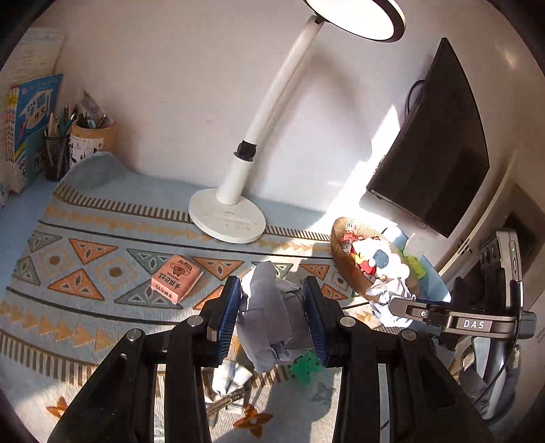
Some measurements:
[INFO] the spot at (397, 158)-the spot at (278, 323) closer to camera: the spot at (278, 323)
[INFO] deeper of the spot at (250, 160) and the spot at (131, 317): the spot at (250, 160)
[INFO] more distant of the spot at (183, 249) / the spot at (420, 193): the spot at (420, 193)
[INFO] distance camera to the spot at (333, 97): 40.3cm
[INFO] straight-line distance the spot at (333, 97) to the spot at (397, 158): 21.6cm
